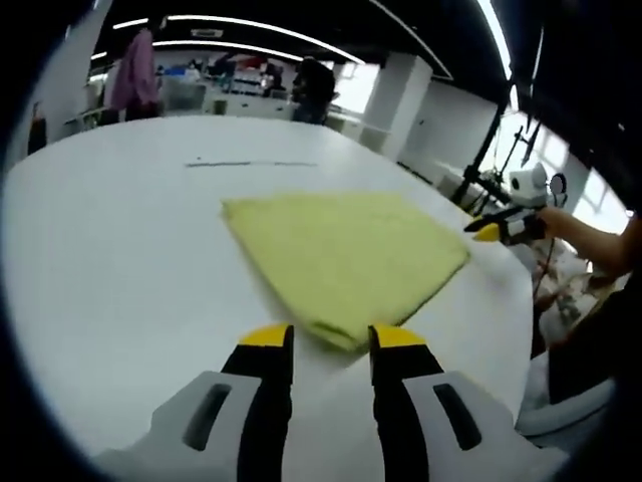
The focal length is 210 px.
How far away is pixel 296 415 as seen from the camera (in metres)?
0.093

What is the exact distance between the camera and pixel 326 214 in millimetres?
282

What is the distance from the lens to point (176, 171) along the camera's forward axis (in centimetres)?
26.6

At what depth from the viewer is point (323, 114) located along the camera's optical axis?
6.771 feet

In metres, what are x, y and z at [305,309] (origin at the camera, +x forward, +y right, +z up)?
(0.155, -0.019, -0.056)

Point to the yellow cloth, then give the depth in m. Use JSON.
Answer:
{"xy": [341, 252], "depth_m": 0.226}

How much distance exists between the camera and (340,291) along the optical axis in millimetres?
182

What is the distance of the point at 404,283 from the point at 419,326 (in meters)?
0.055

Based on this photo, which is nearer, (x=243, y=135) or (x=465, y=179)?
(x=243, y=135)

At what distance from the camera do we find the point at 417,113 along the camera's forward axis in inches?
167.82

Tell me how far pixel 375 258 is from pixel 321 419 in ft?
0.581

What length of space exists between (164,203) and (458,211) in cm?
71.7

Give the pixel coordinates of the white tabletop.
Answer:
(89, 261)

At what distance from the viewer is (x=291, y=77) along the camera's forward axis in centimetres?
433.9

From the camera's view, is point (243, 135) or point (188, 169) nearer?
point (188, 169)

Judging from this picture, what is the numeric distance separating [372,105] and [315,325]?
4924mm

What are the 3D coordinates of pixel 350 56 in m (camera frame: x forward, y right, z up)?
(4.140, 0.534, 4.731)

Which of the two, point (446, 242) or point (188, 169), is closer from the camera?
point (188, 169)

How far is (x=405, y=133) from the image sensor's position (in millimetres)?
4120
